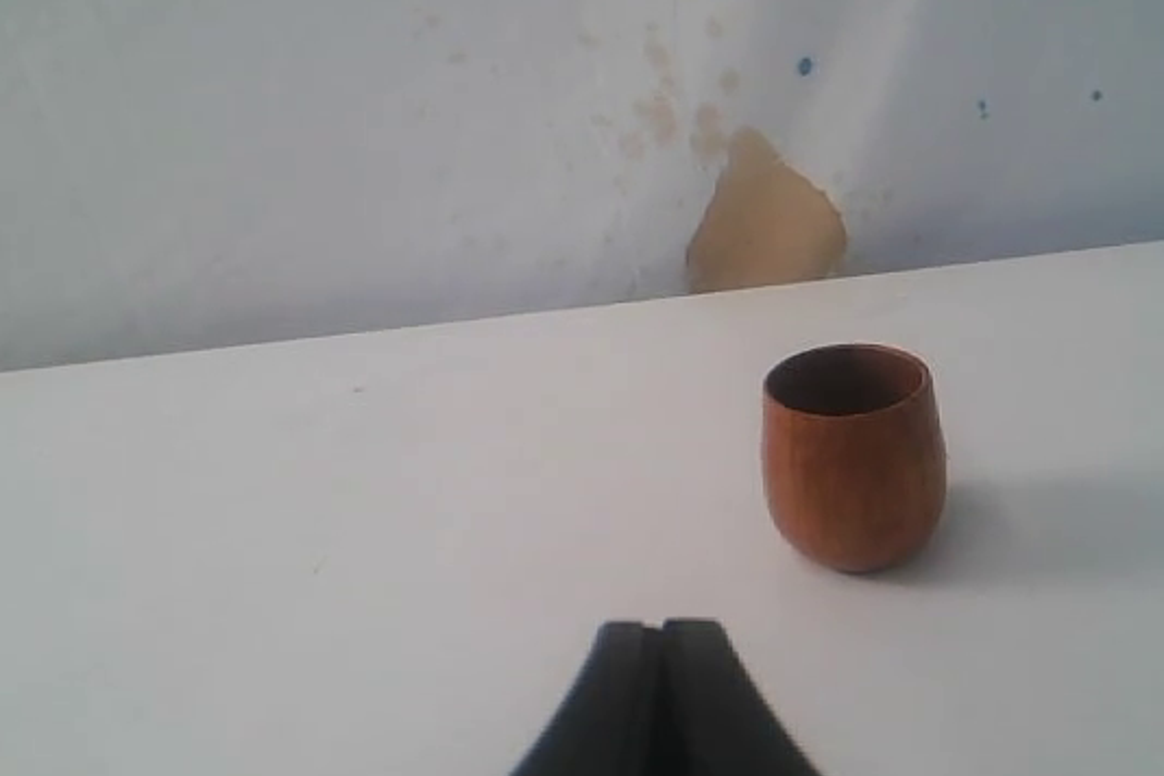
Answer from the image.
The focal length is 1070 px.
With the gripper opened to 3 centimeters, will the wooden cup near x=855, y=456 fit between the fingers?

no

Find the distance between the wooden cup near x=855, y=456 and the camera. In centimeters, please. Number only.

40.7

